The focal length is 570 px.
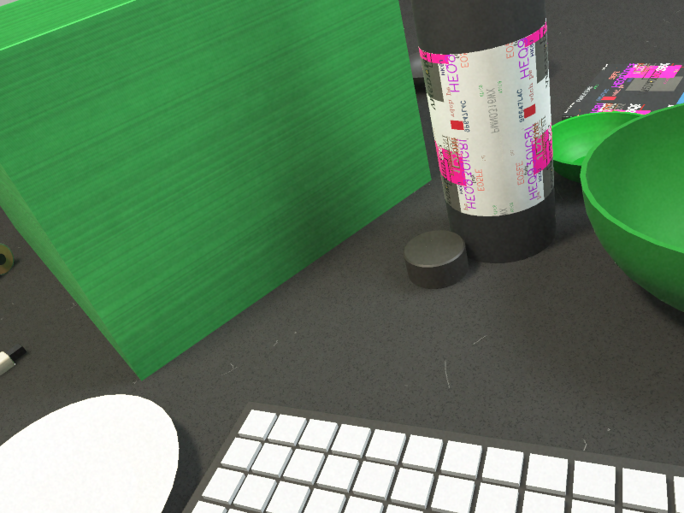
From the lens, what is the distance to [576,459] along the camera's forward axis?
0.257 meters

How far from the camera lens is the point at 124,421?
0.350 m

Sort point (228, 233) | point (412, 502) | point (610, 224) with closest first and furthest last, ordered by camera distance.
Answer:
point (412, 502)
point (610, 224)
point (228, 233)

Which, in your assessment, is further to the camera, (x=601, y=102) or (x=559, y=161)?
(x=601, y=102)

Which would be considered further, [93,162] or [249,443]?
[93,162]

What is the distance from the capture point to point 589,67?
0.645m

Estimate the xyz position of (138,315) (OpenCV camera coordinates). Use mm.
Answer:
(-136, 40, 381)

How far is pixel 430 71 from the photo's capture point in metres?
0.348

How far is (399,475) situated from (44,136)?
25.8 centimetres

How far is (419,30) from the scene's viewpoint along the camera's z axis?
1.116 ft

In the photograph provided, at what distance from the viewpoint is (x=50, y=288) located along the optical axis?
1.770 ft

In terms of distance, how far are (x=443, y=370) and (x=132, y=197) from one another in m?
0.216

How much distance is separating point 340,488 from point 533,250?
0.218 m

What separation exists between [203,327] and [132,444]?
10.0cm

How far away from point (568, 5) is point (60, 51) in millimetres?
776

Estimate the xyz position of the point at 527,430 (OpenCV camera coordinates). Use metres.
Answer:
(0.094, 0.088, 0.291)

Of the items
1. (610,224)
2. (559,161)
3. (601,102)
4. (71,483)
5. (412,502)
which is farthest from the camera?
(601,102)

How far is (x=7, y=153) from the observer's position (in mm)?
304

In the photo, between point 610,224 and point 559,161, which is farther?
point 559,161

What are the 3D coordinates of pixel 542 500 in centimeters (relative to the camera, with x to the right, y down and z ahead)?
(8.5, 10.3, 24.2)

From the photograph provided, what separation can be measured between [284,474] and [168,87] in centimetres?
23.3

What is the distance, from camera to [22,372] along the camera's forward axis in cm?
44.1

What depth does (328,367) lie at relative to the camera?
0.363 meters
